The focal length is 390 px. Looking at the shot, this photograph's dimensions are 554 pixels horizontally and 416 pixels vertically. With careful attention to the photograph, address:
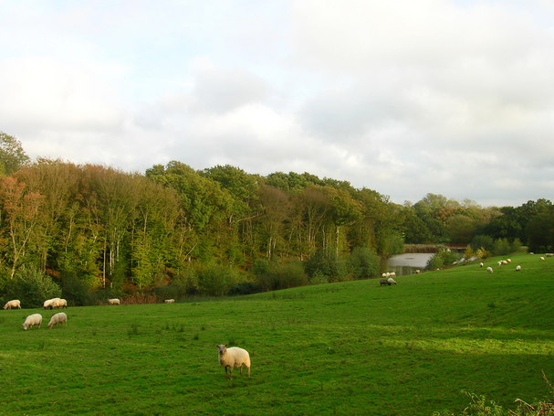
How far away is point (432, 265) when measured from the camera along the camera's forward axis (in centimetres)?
7234

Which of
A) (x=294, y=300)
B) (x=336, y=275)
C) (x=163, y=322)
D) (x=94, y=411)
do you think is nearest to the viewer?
(x=94, y=411)

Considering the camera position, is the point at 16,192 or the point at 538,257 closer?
the point at 16,192

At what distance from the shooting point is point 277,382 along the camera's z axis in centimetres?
1212

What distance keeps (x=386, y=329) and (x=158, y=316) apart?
15.9 meters

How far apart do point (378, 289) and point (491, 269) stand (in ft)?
54.5

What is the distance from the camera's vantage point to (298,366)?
542 inches

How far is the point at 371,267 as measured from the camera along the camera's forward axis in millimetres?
70605

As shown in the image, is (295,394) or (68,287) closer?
(295,394)

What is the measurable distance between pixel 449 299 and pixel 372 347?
14419mm

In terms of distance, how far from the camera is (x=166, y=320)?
82.0 ft

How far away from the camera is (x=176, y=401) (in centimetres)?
1076

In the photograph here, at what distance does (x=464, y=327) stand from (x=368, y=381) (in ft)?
31.0

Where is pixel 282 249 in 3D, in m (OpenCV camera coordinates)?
(1.11, 8.48, 79.59)

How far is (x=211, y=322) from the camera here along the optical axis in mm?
23748

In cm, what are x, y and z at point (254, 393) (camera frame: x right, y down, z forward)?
(-67, 543, 1127)

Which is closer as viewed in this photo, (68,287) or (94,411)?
(94,411)

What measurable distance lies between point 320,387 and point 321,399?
35.0 inches

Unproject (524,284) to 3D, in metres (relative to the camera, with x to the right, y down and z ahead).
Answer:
(19.53, 6.07, 30.50)

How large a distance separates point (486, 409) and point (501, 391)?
20.1ft

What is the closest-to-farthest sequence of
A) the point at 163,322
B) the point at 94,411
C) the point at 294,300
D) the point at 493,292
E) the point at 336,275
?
the point at 94,411
the point at 163,322
the point at 493,292
the point at 294,300
the point at 336,275

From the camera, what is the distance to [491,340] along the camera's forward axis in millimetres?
16516

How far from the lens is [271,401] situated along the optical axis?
34.9 ft
